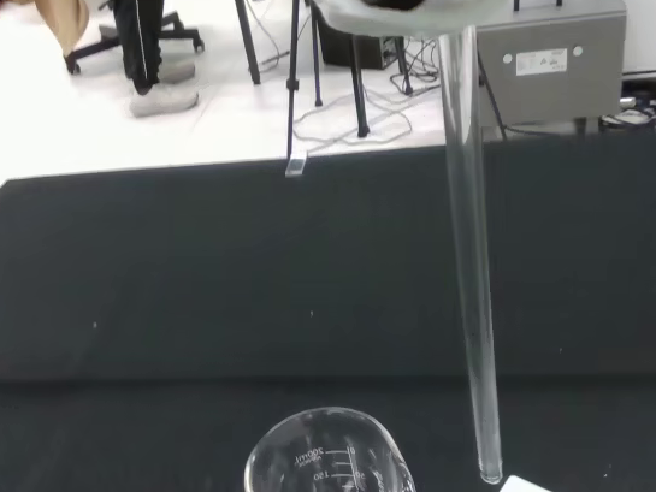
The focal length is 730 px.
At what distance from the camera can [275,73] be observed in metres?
3.182

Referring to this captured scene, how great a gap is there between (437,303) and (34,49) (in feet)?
13.048

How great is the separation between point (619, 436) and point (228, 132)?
2.430m

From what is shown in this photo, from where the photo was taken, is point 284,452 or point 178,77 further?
point 178,77

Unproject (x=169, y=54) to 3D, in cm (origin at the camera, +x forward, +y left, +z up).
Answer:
(353.5, 75.7, 91.4)

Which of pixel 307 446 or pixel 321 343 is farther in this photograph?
pixel 321 343

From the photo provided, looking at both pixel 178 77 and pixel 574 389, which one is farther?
pixel 178 77

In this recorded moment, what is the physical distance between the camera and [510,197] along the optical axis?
662mm

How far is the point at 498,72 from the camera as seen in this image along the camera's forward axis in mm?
2084

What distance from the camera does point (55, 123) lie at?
3.069 m

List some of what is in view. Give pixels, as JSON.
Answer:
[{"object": "rod", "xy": [472, 276]}]

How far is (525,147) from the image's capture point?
2.408ft

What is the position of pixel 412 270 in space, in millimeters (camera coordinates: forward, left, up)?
(594, -68, -20)

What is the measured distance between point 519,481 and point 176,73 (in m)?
3.065

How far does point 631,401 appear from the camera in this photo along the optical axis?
0.449 metres

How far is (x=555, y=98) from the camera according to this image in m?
2.132

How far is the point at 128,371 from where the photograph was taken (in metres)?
0.545

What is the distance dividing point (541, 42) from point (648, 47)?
52.5cm
